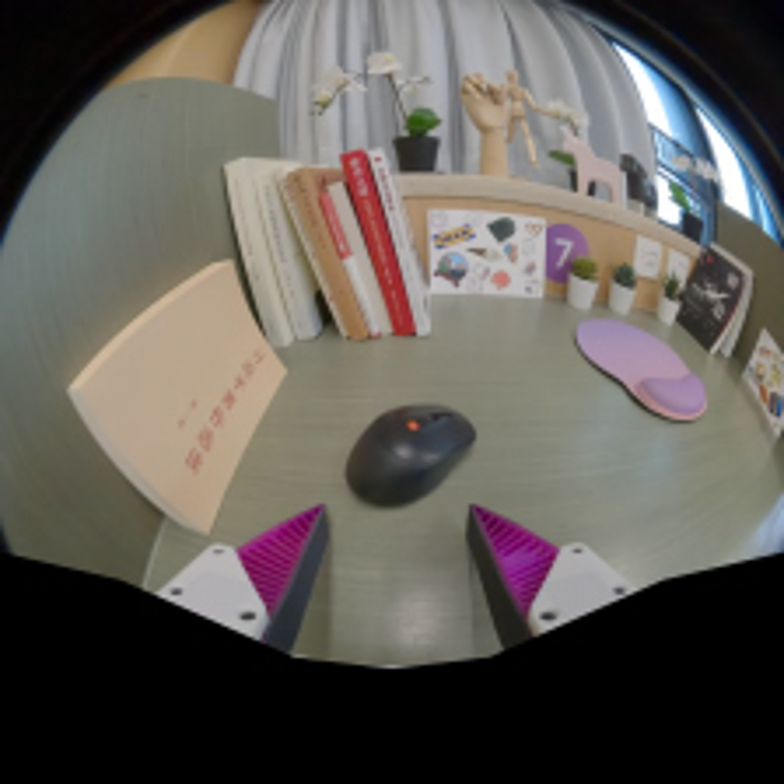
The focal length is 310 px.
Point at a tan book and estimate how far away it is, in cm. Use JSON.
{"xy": [302, 187], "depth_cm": 27.3}
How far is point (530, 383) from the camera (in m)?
0.312
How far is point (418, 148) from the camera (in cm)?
40.8
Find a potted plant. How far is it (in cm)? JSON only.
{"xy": [624, 281], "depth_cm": 42.5}
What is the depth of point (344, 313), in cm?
37.5
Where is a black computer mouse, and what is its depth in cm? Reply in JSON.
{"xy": [407, 449], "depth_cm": 20.8}
